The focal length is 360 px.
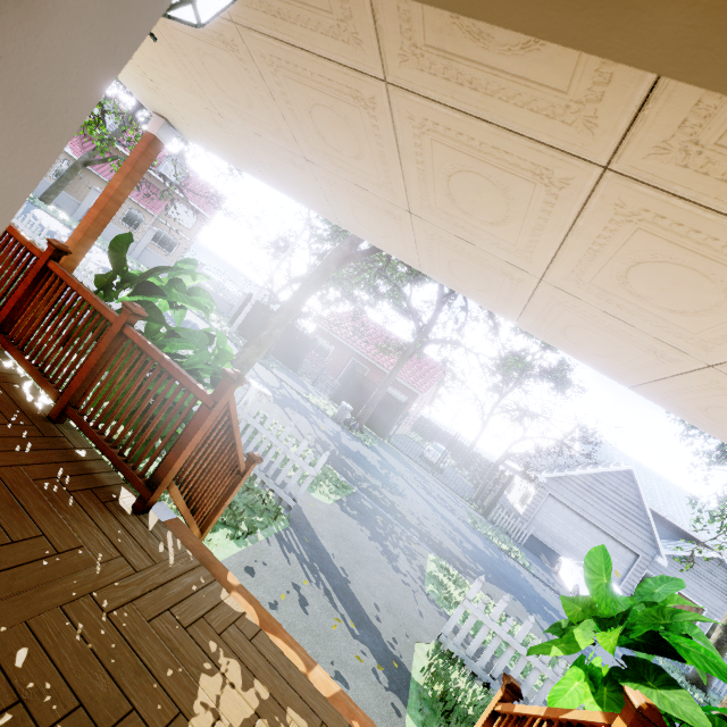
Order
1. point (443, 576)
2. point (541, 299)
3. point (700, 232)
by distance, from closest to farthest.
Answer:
1. point (700, 232)
2. point (541, 299)
3. point (443, 576)

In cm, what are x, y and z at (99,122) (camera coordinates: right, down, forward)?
(-757, -692, 1041)

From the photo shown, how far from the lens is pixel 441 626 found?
5.73 meters

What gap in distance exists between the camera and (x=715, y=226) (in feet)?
4.17

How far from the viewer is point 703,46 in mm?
341

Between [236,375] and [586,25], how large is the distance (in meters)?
2.43

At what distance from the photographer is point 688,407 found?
257cm

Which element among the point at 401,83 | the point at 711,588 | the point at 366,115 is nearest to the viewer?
the point at 401,83

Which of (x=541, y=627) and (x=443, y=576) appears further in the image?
(x=541, y=627)

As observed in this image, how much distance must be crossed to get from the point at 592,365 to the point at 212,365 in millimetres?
3884

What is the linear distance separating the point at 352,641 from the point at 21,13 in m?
4.99

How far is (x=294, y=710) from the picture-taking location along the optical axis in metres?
1.93

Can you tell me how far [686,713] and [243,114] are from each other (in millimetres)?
4758

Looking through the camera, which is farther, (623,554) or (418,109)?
(623,554)

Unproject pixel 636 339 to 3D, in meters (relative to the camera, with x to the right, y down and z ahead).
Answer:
(1.66, -0.15, 2.21)

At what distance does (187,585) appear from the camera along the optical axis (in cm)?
222

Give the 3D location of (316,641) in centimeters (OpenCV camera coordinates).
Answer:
(-47, 278, 363)

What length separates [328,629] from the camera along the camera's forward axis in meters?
3.91

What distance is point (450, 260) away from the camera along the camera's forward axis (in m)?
2.88

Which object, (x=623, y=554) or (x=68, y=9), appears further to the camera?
(x=623, y=554)

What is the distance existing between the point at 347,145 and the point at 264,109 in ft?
2.53

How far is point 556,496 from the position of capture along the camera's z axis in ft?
65.9

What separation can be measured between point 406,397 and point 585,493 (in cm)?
1223
